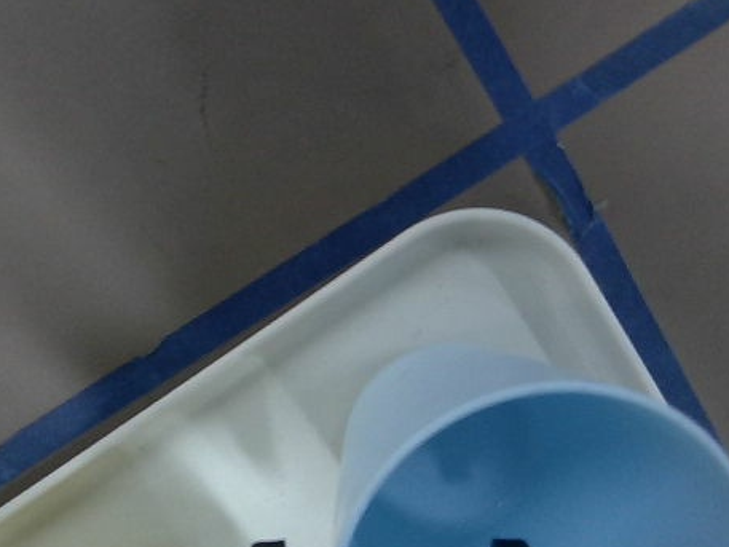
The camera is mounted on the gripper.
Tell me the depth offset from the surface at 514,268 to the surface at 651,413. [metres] -0.069 m.
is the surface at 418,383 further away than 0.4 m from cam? No.
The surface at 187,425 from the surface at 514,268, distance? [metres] 0.098 m.
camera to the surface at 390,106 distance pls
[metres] 0.197 m.
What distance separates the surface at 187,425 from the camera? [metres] 0.197 m.
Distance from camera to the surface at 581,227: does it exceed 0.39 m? No.
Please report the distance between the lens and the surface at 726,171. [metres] 0.211 m.
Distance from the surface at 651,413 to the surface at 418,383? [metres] 0.075 m.
